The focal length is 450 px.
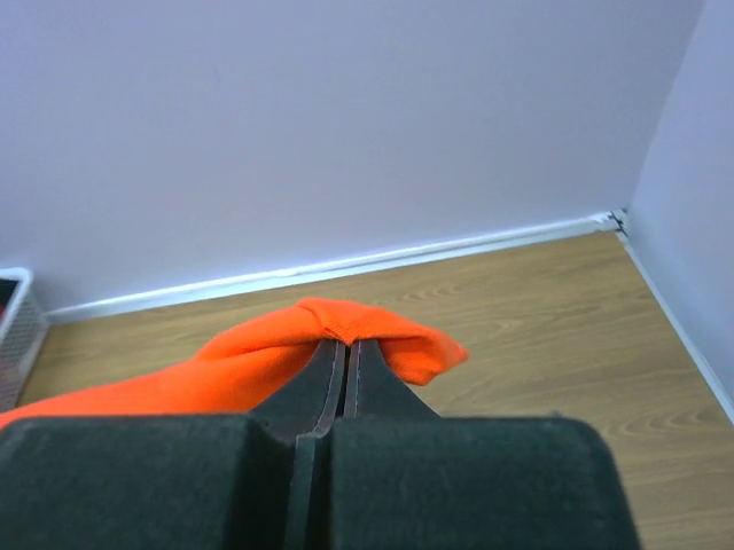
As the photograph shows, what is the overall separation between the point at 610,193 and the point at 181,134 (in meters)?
0.616

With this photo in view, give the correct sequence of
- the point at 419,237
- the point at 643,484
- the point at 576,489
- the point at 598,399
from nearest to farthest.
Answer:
the point at 576,489
the point at 643,484
the point at 598,399
the point at 419,237

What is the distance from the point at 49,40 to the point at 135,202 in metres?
0.215

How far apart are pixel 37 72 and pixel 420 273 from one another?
0.532m

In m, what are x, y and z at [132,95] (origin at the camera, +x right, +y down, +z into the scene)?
(-0.273, -0.208, 0.511)

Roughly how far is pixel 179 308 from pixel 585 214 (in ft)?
2.196

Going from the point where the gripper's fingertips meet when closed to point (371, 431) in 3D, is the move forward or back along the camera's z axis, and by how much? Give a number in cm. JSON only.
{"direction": "back", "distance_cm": 11.6}

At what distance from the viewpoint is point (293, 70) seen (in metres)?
0.505

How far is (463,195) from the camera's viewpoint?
662mm

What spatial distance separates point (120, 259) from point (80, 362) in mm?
171

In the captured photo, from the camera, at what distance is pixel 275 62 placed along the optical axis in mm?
497

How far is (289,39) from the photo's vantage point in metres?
0.479

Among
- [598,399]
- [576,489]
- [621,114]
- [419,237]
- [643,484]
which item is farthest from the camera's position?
[419,237]

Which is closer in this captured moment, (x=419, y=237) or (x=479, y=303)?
(x=479, y=303)

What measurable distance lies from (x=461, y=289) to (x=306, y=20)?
401 mm

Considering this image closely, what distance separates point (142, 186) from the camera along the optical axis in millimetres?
605

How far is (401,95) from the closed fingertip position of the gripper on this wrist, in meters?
0.458

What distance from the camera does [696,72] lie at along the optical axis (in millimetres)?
511

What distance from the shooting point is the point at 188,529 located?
2.9cm

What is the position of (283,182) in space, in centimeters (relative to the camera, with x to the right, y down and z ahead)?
(-11.9, -13.1, 62.1)

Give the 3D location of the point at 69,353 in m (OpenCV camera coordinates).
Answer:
(-0.478, 0.121, 0.708)

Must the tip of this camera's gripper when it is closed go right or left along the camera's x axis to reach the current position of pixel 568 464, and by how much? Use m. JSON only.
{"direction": "right", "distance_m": 0.020}

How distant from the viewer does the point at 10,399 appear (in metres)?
0.649

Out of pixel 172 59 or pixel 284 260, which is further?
pixel 284 260

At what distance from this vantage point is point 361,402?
0.084 m

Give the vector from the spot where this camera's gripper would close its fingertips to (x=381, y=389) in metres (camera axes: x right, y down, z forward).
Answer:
(0.008, 0.003, -0.057)
